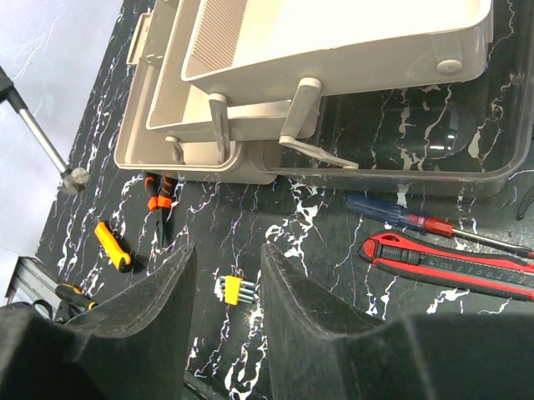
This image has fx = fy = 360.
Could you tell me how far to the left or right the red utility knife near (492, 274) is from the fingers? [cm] It comes to 22.5 cm to the right.
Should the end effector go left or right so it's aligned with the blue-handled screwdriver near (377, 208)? Pretty sure it's right.
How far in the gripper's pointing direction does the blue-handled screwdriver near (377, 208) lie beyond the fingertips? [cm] Estimated 14.4 cm.
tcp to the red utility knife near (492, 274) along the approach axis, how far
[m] 0.060 m ahead.
